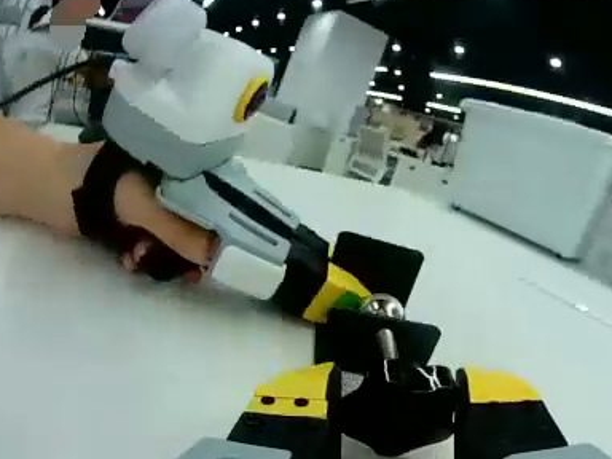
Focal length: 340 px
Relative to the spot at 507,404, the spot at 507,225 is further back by 604 mm.
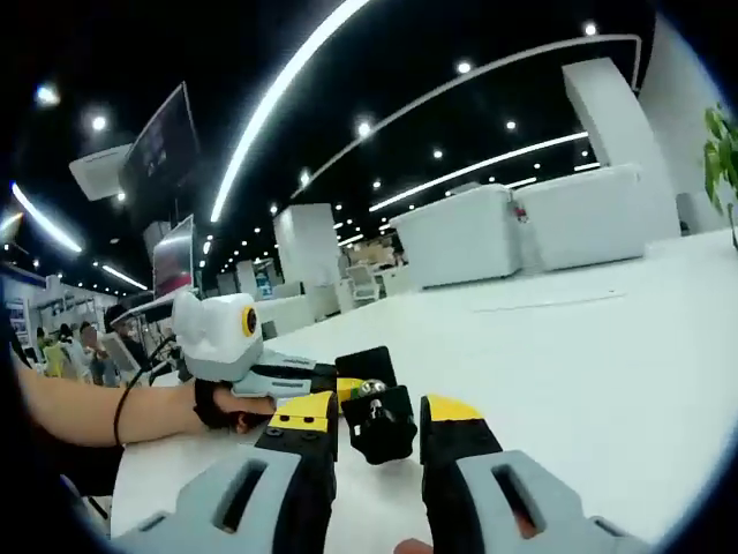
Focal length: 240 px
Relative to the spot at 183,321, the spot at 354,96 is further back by 2143 mm.
